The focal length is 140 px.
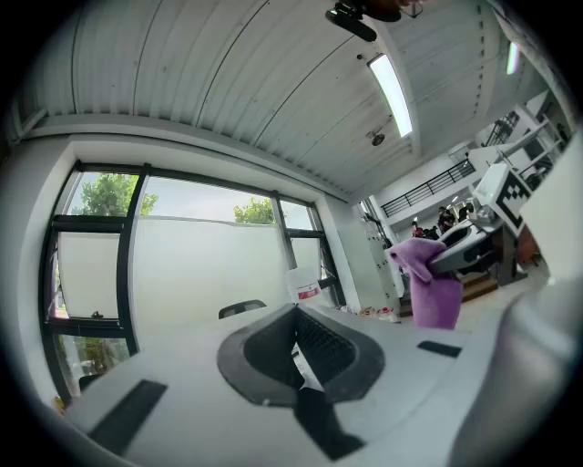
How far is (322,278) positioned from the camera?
2.352 m

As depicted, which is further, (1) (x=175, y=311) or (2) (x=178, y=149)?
(2) (x=178, y=149)

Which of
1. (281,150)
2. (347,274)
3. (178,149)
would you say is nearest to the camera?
(178,149)

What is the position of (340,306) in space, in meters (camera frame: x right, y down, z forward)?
(0.783, 1.233, 2.042)

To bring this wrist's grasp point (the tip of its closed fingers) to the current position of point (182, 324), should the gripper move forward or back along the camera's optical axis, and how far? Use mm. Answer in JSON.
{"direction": "forward", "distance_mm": 723}

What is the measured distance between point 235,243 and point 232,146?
1.137 m

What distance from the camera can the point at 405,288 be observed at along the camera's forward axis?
7.762 ft

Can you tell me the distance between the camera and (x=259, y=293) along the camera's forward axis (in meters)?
1.415

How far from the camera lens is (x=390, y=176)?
258.7 cm

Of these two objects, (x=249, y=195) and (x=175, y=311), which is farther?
(x=249, y=195)

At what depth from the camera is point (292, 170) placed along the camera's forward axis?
79.64 inches

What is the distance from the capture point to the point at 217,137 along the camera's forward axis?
1271 millimetres

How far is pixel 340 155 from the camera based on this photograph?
212.5 centimetres

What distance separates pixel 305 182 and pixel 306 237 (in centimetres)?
97.4

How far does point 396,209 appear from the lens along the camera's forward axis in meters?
6.418

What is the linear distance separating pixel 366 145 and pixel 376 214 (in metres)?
5.937

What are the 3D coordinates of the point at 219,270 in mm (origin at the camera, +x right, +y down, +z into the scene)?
(-730, 379, 1251)

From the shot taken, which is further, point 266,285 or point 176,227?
point 266,285

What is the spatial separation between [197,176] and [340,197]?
2.859 metres

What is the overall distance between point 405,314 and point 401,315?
0.083 metres

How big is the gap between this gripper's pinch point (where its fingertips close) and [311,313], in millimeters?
21

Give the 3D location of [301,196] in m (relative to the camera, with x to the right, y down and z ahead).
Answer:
(0.169, -0.677, 2.517)

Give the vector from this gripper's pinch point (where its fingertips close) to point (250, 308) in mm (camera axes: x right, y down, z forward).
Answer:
(-297, 461, 723)

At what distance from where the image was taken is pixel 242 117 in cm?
122.3

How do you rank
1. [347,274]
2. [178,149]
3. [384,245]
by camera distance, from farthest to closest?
[384,245] > [347,274] > [178,149]

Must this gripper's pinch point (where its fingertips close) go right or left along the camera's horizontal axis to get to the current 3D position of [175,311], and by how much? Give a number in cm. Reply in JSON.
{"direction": "left", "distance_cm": 99.7}

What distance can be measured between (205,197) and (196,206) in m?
0.179
